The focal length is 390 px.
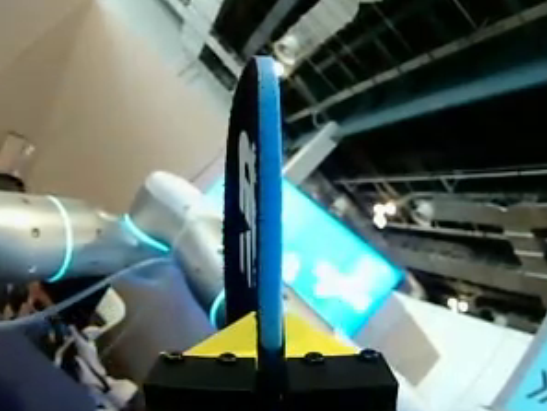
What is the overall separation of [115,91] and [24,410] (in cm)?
202.1

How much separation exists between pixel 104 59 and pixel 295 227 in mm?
1599

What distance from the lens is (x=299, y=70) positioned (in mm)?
9039

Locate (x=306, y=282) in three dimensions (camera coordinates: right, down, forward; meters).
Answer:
(0.158, 0.373, 1.845)

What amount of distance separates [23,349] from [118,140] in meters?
1.623

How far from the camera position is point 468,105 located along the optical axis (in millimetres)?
6341

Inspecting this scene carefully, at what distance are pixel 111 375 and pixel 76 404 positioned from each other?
119.7 cm

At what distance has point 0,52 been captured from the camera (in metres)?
1.939

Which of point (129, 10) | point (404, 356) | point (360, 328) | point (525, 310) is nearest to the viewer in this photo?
point (360, 328)

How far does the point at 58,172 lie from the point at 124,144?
0.449 metres

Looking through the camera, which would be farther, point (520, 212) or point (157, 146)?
point (520, 212)

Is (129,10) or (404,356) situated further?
(129,10)

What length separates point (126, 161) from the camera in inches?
85.72

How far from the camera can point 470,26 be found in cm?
534.6

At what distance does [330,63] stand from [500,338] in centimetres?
706.7

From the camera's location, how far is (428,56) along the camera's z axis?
20.751ft

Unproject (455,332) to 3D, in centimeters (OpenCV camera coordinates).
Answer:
(156.1, 113.4, 299.7)

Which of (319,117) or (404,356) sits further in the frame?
(319,117)

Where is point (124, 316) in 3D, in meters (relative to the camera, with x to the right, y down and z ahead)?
(-0.814, 0.622, 1.981)

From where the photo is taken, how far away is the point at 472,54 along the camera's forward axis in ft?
18.565

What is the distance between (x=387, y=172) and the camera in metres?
9.256

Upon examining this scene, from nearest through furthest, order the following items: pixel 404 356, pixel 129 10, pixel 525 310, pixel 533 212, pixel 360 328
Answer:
pixel 360 328 → pixel 404 356 → pixel 533 212 → pixel 525 310 → pixel 129 10

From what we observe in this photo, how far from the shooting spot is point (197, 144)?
2.287 meters
